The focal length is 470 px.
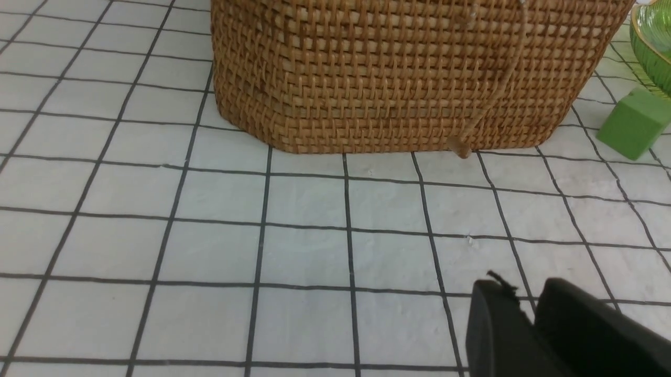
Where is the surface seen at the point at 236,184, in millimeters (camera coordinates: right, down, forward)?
(-61, -6, 285)

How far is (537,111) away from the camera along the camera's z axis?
0.325 meters

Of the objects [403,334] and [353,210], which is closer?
[403,334]

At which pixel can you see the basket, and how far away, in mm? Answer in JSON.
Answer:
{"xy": [399, 79], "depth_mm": 281}

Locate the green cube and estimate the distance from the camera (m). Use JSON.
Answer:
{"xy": [634, 123], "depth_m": 0.347}

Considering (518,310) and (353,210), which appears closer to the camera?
(518,310)

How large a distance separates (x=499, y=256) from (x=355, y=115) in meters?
0.120

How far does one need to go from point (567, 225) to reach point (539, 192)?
2.9 cm

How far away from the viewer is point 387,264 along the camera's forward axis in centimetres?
25.9

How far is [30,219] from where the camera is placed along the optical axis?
249 millimetres

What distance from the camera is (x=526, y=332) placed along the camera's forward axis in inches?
3.48

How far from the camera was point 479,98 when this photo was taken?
30.3cm

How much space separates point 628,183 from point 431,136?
0.148m

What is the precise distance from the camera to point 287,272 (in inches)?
9.69

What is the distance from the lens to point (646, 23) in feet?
1.611

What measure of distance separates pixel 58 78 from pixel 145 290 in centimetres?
19.2

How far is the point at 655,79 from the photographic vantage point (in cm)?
42.9

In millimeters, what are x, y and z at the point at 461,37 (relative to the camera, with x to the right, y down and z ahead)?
(70, -89, 269)

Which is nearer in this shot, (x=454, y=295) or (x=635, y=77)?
(x=454, y=295)
